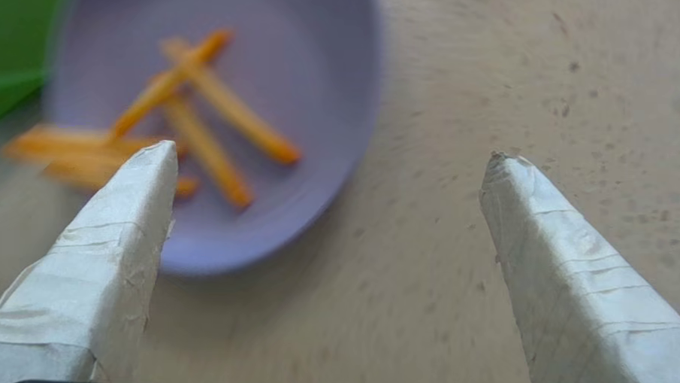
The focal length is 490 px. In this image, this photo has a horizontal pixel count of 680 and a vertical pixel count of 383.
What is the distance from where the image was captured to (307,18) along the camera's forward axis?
238 mm

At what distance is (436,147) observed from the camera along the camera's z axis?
21.5 centimetres

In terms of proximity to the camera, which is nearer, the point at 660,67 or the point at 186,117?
the point at 660,67

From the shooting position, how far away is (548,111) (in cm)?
20.3

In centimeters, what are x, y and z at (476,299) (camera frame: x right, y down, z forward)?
(5.8, 4.7, 21.4)

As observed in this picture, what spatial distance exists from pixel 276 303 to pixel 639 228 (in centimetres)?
15.9

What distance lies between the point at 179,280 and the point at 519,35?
202 millimetres

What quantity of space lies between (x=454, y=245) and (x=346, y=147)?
0.214ft

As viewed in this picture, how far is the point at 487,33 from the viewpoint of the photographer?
0.681 ft

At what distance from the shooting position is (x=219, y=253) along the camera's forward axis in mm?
240

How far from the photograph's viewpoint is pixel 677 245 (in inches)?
7.59

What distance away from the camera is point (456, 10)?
21.0 cm

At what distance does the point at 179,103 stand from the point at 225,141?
0.04m

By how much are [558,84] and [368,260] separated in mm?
108

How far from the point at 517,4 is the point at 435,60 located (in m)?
0.04

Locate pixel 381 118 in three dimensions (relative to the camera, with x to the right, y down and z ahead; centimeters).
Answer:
(1.8, -3.3, 22.1)

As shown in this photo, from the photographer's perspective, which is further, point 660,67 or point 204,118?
point 204,118

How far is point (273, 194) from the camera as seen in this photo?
0.799 ft

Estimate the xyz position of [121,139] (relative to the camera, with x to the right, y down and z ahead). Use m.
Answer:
(-0.124, -0.029, 0.257)

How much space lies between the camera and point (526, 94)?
20.5 centimetres
